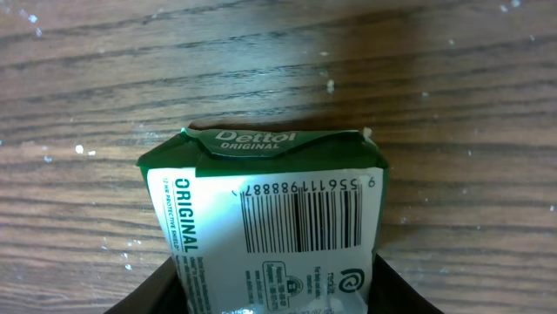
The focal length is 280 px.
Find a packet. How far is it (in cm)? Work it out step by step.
Location: (267, 199)
Edge pixels: (159, 221), (379, 221)
Apparent size = 379 - 159 = 220 px
Actual size ≈ 5.0 cm
Distance from the camera = focal length × actual size / apparent size = 280 × 5.0 / 220 = 6.4 cm
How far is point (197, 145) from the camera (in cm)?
7.3
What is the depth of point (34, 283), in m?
0.12
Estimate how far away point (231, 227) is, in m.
0.06
